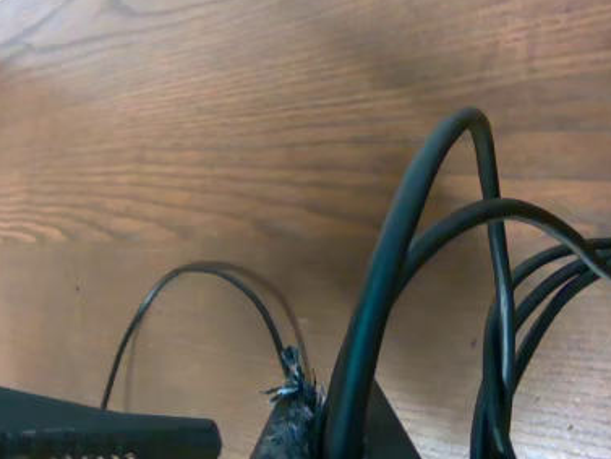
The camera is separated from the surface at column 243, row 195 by 37.5 cm.
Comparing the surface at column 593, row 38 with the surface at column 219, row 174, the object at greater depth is the surface at column 219, row 174.
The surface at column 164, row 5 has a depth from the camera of 48.2 cm.
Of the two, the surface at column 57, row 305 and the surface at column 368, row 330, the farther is the surface at column 57, row 305.
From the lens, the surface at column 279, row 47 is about 38.2 cm away.
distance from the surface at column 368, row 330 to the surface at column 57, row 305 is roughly 48.6 cm
